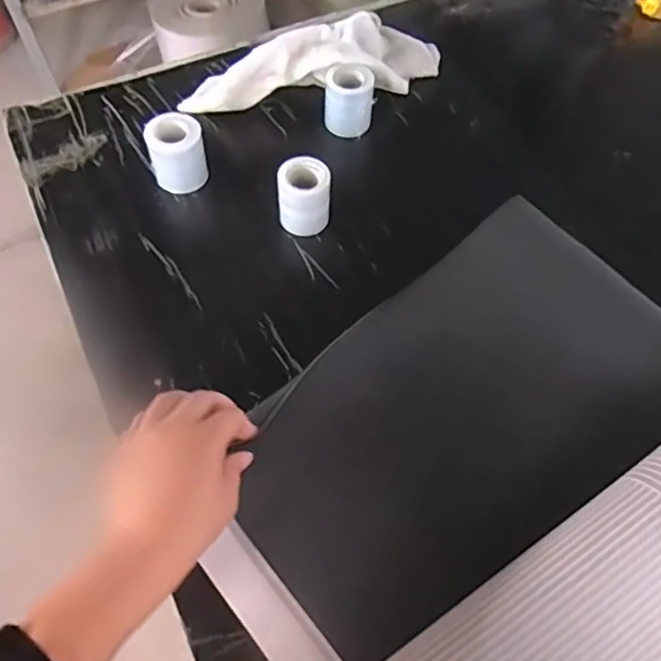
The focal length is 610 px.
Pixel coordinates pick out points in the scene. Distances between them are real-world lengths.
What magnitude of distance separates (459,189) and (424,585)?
0.438 meters

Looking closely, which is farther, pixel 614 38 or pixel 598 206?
pixel 614 38

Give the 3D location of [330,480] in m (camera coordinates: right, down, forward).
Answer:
(0.000, 0.129, 0.526)

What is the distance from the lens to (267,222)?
27.22 inches

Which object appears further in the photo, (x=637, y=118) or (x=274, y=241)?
(x=637, y=118)

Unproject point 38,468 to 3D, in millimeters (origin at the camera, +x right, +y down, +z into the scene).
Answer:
(-680, 321, 1423)

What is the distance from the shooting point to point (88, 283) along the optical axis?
0.620 meters

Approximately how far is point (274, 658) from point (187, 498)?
15.0 centimetres

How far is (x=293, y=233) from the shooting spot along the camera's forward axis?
667mm

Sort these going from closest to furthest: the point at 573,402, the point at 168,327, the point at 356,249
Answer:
1. the point at 573,402
2. the point at 168,327
3. the point at 356,249

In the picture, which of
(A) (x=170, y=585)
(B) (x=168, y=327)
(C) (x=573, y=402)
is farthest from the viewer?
(B) (x=168, y=327)

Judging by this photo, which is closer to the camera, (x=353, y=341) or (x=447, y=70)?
(x=353, y=341)

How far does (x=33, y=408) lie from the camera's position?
1463 millimetres

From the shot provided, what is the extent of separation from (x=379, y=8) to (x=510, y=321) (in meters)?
0.562

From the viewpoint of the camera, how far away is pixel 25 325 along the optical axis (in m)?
1.564

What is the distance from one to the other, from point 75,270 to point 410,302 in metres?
0.344

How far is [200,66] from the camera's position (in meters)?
0.793

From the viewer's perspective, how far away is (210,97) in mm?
731

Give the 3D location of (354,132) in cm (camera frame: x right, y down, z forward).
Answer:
(2.9, -24.0, 74.1)

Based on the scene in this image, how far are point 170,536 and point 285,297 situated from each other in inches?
12.16

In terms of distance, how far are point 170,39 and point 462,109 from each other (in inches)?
51.08

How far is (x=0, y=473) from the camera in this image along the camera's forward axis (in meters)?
1.397

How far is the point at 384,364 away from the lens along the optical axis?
0.557 meters
